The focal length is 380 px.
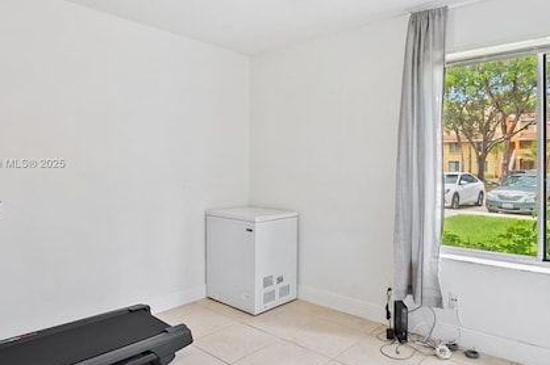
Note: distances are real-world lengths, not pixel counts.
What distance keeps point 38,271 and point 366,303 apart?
248 cm

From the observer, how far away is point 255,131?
4.14 metres

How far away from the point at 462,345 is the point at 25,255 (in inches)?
123

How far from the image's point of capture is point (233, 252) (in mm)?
3528

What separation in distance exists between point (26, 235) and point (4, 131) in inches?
28.4

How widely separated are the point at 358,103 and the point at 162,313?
2510 mm

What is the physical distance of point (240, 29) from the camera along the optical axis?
11.0 feet

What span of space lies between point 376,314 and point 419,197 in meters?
1.11

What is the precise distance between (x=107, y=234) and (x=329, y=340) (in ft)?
6.35

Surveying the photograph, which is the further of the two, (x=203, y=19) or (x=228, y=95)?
(x=228, y=95)

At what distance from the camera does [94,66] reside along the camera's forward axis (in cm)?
310

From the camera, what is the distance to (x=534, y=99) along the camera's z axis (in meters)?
2.40

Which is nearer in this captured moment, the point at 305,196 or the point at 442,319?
the point at 442,319

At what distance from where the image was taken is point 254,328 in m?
3.09

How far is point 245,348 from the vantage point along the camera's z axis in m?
2.77

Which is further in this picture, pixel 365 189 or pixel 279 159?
pixel 279 159

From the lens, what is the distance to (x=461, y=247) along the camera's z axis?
109 inches

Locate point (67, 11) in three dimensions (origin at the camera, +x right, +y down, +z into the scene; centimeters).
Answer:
(-152, -128, 294)

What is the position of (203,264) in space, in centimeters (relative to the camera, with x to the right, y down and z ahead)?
(-67, 80, 384)

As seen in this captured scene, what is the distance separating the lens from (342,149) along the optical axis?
10.9 ft

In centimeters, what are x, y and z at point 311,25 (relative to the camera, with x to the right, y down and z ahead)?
(32, -136, 320)
